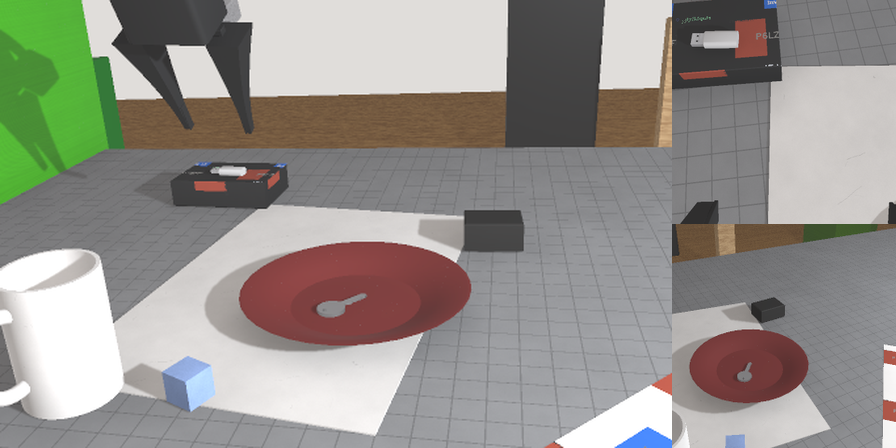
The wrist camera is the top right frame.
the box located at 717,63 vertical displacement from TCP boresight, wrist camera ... Up: 5.2 cm.
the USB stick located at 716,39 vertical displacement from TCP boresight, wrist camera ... Up: 7.3 cm.
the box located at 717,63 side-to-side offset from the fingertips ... Left: 6.2 cm.
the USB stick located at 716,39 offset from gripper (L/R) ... Left: 6.4 cm.
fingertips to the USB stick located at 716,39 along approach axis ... 13.7 cm.
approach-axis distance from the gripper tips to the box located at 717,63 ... 13.5 cm.
